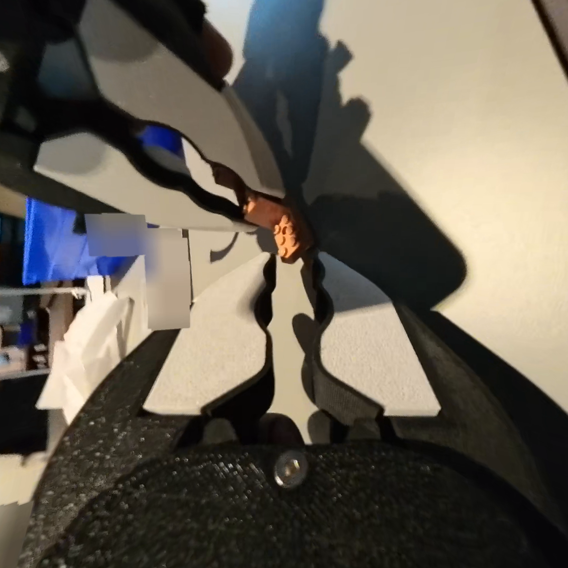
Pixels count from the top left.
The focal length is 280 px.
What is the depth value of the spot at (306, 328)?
154 millimeters
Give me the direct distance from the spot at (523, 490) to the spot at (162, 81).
144 millimeters
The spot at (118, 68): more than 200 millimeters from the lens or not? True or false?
false
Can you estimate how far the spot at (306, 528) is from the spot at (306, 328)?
112 millimeters
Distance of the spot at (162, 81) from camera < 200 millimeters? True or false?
true
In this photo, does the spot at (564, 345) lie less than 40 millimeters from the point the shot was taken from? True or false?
false
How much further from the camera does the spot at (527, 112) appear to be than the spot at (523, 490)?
37 millimeters
